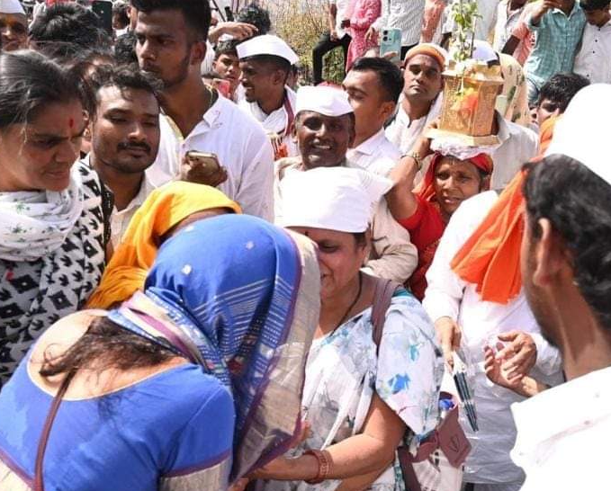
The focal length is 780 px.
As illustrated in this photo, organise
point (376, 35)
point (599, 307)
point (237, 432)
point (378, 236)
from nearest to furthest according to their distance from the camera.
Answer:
1. point (599, 307)
2. point (237, 432)
3. point (378, 236)
4. point (376, 35)

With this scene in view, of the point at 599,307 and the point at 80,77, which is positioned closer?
the point at 599,307

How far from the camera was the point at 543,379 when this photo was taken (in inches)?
105

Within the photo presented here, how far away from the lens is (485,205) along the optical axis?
9.51 ft

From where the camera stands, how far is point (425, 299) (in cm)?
300

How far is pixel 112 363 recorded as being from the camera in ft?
4.83

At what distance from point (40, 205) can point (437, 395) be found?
125 centimetres

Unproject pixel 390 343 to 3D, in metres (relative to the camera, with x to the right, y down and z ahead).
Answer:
(0.25, 0.29, 2.25)

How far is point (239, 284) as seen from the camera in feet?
5.32

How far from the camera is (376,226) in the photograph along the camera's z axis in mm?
3311

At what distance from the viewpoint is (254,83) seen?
5.19 m

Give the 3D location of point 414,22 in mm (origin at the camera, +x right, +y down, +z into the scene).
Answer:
(1339, -2739, 9652)

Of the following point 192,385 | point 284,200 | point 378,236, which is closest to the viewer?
point 192,385

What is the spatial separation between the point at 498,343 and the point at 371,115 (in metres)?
1.98

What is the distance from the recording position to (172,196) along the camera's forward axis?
215 centimetres

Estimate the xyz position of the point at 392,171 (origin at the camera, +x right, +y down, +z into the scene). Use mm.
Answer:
(416, -352, 3708)

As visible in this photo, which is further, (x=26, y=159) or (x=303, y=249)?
(x=26, y=159)

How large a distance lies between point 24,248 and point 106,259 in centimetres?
41

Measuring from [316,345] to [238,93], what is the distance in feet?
13.7

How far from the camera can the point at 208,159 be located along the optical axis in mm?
2970

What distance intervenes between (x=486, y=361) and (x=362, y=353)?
56 cm

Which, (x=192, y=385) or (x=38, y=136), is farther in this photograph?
(x=38, y=136)

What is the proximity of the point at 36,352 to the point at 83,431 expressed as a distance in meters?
0.24
